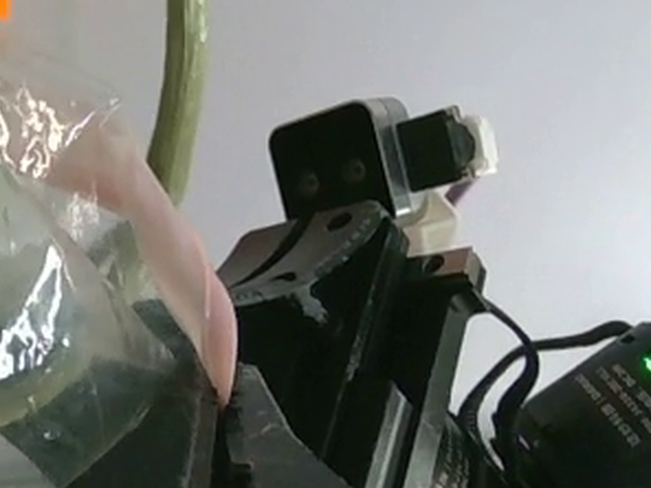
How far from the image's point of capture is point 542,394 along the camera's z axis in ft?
0.89

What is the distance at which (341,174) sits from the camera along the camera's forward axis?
0.27 metres

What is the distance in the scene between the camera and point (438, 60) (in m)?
0.53

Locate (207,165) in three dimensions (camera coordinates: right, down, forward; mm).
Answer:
(-73, -48, 525)

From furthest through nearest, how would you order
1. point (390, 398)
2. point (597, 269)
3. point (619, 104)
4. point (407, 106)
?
point (597, 269) → point (619, 104) → point (407, 106) → point (390, 398)

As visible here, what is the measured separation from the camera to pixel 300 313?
0.20m

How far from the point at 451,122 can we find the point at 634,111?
1.206 ft

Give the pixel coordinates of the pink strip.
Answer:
(201,286)

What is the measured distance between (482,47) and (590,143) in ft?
0.39

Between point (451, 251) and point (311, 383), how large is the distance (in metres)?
0.06

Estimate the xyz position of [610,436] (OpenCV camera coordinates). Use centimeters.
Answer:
(8.1, 5.5, 25.2)

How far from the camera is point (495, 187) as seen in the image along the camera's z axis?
60.1cm

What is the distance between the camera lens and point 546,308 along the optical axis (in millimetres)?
687

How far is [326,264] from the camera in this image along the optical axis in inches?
8.37

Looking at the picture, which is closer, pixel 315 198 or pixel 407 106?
pixel 315 198

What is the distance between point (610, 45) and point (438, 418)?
41.1 cm

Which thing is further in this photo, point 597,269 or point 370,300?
point 597,269

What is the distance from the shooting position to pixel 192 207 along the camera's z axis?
540 millimetres
